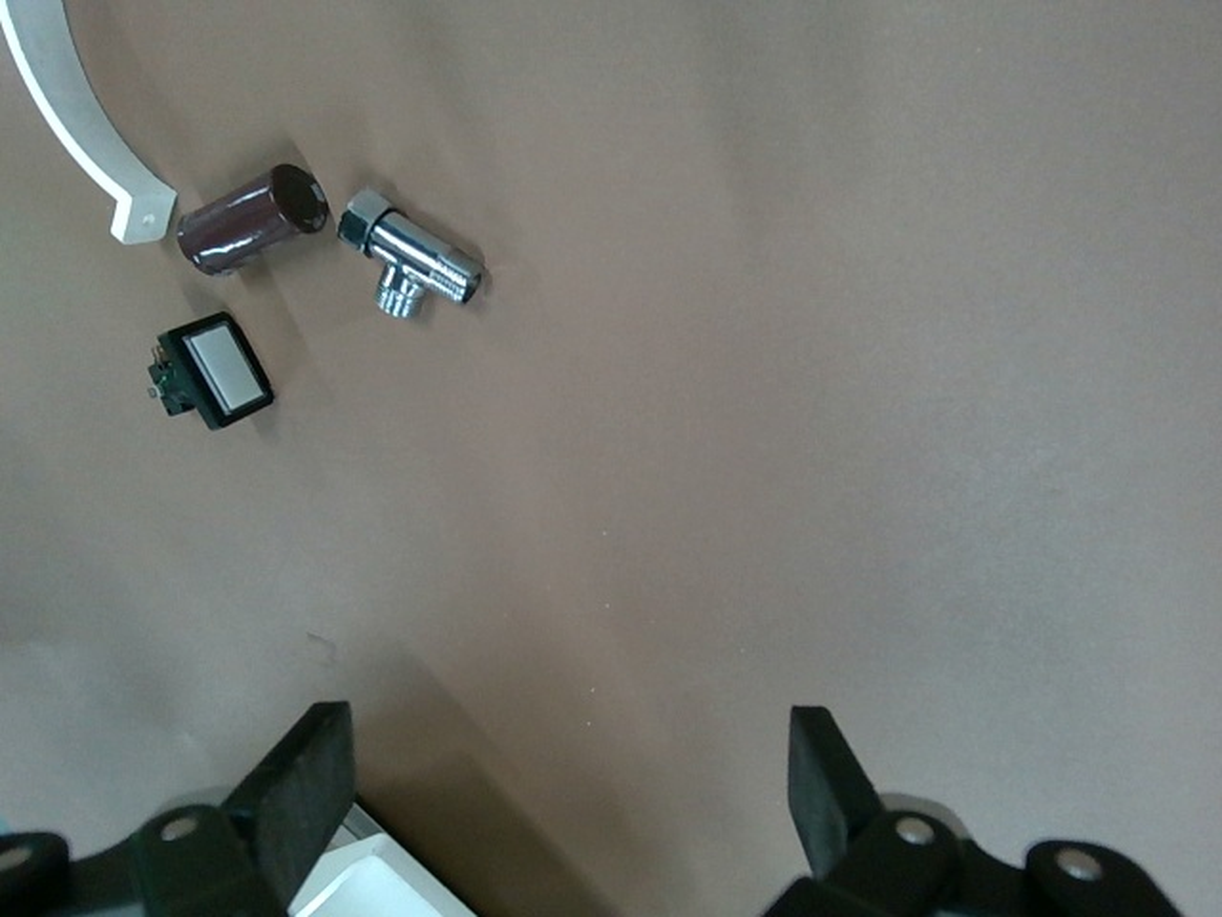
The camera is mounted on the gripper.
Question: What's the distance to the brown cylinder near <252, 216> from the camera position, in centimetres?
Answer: 30.1

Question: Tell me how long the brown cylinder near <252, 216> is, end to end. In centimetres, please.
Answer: 6.7

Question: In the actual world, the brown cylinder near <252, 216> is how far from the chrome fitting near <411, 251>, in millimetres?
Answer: 68

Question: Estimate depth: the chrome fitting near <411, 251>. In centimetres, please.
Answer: 29.8

